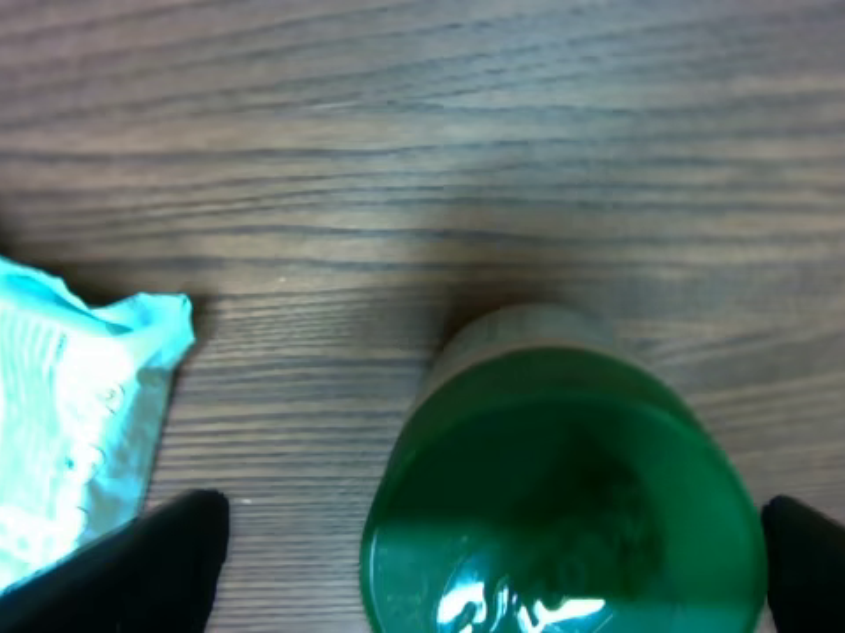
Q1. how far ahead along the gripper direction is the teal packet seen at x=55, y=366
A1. ~5.2 cm

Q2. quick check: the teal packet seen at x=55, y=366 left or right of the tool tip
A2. left

